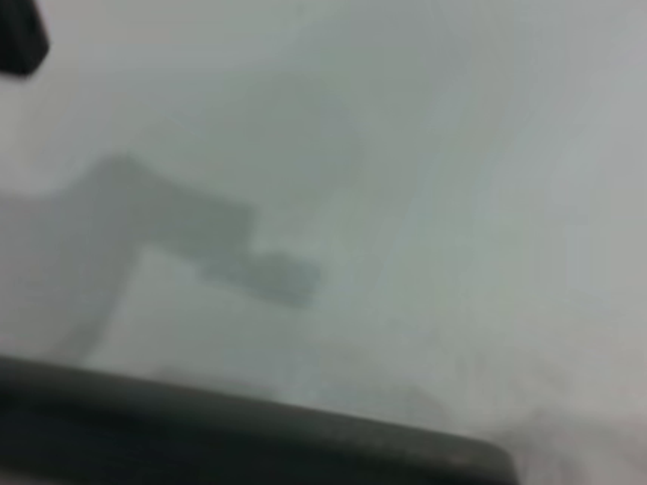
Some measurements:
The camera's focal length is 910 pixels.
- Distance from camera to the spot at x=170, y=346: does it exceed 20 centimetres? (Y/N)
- Y
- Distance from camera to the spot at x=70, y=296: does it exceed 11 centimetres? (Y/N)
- Y
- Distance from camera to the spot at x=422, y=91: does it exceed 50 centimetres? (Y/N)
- N
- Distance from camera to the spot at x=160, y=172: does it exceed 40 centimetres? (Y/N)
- N
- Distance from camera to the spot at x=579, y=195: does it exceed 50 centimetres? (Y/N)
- N
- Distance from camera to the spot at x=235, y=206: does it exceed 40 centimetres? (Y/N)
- N
